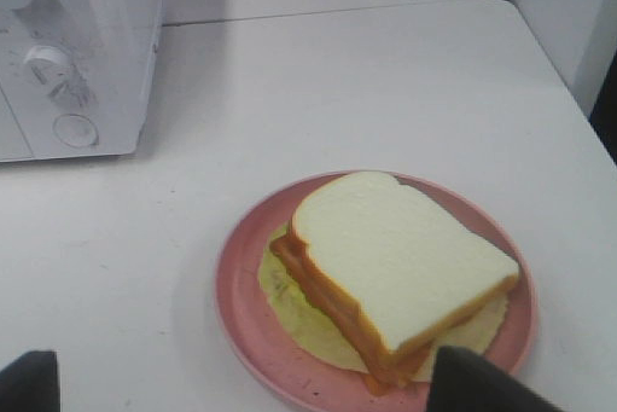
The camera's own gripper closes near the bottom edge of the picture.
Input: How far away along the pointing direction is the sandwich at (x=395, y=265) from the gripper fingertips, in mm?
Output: 245 mm.
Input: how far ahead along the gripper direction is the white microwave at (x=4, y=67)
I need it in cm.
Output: 38.9 cm.
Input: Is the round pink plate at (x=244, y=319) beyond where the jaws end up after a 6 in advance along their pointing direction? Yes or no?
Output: Yes.
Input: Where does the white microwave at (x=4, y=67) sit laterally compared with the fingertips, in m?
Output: Left by 0.178 m.
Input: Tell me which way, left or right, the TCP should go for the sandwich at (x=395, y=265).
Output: Right.
